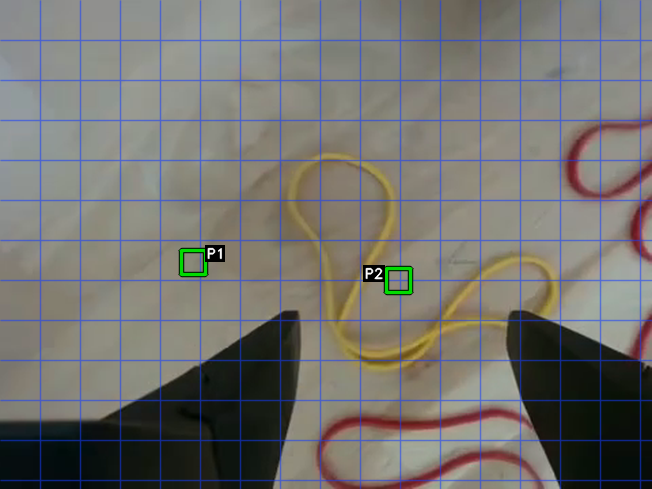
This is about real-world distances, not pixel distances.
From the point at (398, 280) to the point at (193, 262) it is 7.0 centimetres.
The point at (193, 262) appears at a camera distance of 14.6 centimetres.
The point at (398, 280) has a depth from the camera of 15.5 centimetres.
